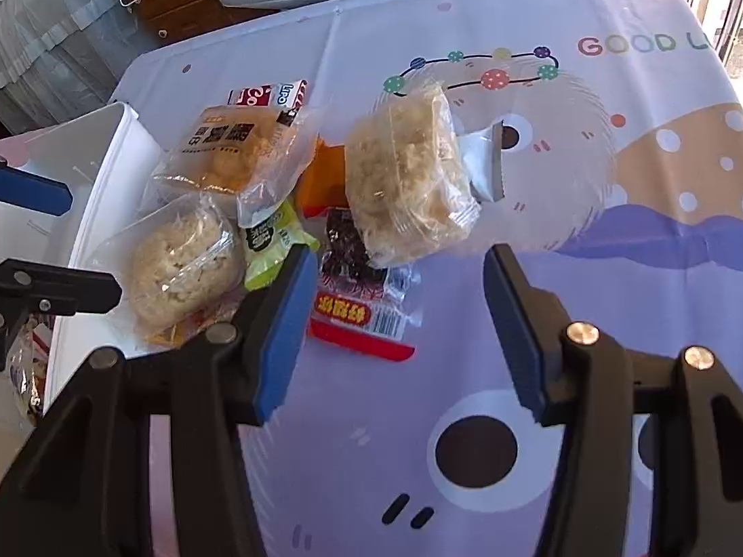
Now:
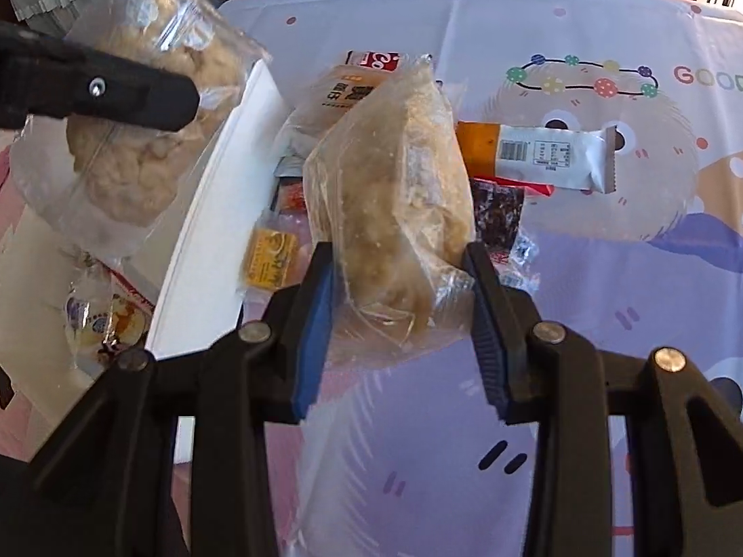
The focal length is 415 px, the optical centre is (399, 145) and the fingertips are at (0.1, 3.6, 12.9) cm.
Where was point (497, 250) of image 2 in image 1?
[368, 285]
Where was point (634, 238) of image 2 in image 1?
[537, 249]
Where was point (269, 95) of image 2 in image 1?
[143, 150]
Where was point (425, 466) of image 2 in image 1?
[328, 518]
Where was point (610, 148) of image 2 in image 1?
[496, 148]
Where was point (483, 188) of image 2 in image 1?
[343, 217]
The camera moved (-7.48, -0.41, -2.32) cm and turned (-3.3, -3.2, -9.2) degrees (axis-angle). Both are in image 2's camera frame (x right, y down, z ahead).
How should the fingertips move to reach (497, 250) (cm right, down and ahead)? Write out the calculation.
In image 1: (368, 285)
Lens distortion: small
With the camera's turn undone = (368, 285) rotated by (3.3, 3.2, 9.2) degrees = (372, 254)
Parallax in x = 372 - 497 = -125 px
Pixels from centre = 372 - 399 = -27 px
Depth = (focal length * move right - pixels from centre * move ahead) / parallax = (415 * (-7.48) - (-27) * (-2.32)) / (-125) = (-3104.2 - 62.64) / (-125) = -3166.84 / (-125) = 25.3 cm
Right of the camera ~ 6.3 cm
Down from the camera ~ 6.7 cm
From the fingertips = (right, down, depth) - fingertips = (6.3, 6.7, 25.3) - (0.1, 3.6, 12.9) = (6.2, 3.1, 12.4) cm
Between the fingers? no
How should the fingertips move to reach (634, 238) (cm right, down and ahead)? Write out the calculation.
In image 1: (537, 249)
Lens distortion: too large to triangulate
Depth ~ 23.5 cm
Right of the camera ~ 15.3 cm
Down from the camera ~ 6.1 cm
From the fingertips = (right, down, depth) - fingertips = (15.3, 6.1, 23.5) - (0.1, 3.6, 12.9) = (15.2, 2.5, 10.6) cm
Between the fingers? no
